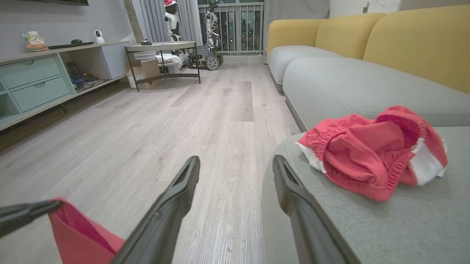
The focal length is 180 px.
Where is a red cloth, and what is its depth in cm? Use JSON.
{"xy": [364, 147], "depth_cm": 25.3}
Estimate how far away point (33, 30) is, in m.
1.45
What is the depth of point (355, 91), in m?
0.69
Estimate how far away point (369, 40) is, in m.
1.40
